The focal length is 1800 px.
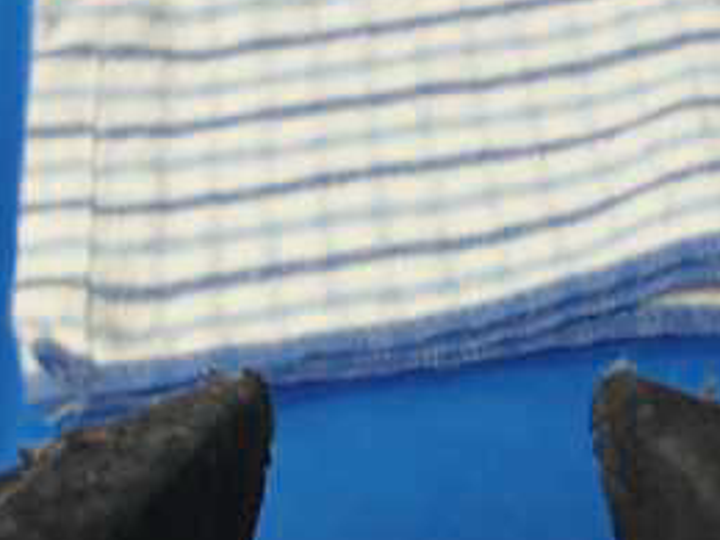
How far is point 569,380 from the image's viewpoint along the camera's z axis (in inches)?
15.17

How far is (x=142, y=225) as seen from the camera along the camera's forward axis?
16.76 inches

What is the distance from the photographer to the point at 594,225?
15.64 inches

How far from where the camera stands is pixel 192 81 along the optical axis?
0.464 m

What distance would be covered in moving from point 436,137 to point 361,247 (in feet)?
0.134

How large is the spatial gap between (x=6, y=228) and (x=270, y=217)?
66 millimetres

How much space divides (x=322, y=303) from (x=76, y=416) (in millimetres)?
59

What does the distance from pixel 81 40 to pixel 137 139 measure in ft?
0.131

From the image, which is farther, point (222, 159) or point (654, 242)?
point (222, 159)

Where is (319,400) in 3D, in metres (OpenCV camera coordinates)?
(-0.009, 0.028, 0.390)

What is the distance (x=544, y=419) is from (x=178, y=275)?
0.093 meters

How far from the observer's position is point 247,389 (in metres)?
0.148

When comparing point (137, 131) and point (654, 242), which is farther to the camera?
point (137, 131)

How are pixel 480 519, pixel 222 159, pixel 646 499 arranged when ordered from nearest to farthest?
pixel 646 499
pixel 480 519
pixel 222 159

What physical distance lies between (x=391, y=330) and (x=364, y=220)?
0.126 ft

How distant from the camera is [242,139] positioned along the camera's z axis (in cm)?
44.6

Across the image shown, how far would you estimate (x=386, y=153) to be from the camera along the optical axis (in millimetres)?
435

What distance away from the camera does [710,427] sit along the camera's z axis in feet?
0.424

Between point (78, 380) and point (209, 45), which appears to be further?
point (209, 45)

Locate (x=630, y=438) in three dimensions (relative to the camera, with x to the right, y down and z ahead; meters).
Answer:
(0.021, 0.013, 0.136)

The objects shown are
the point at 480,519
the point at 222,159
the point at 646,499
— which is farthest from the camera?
the point at 222,159

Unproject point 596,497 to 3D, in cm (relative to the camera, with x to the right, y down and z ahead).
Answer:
(4.8, 4.6, 36.3)

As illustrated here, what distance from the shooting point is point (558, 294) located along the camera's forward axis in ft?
1.266
